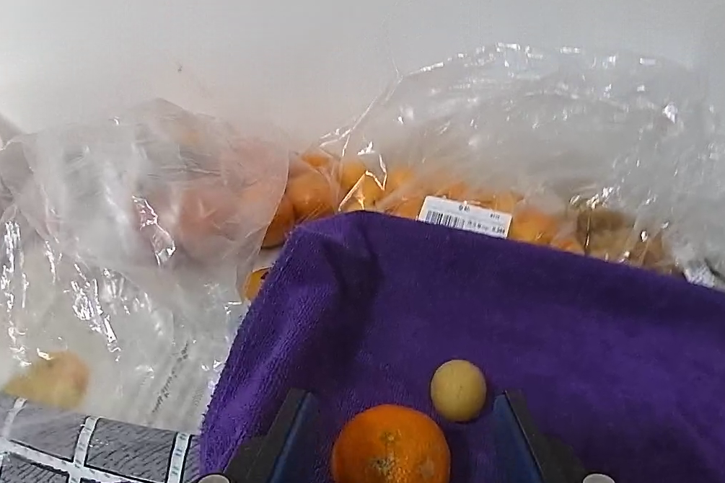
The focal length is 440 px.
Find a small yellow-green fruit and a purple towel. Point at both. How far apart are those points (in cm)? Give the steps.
Small yellow-green fruit: at (458, 390), depth ≈ 17.2 cm
Purple towel: at (647, 370), depth ≈ 21.8 cm
Offset across the image ≈ 11.4 cm
Depth offset = 21.8 - 17.2 = 4.6 cm
Distance = √(offset across the image² + depth offset²) = √(11.4² + 4.6²) = 12.3 cm
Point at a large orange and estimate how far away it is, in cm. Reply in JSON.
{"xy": [390, 455], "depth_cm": 13.3}
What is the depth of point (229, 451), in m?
0.120
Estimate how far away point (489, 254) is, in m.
0.243
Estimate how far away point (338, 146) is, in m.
0.295
